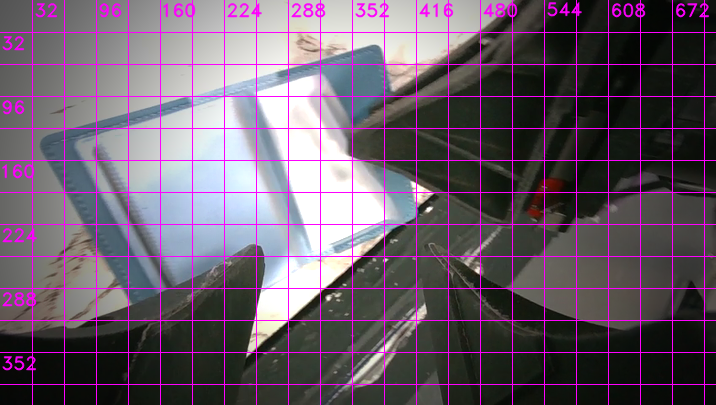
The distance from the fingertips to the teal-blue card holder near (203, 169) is 8.0 cm.
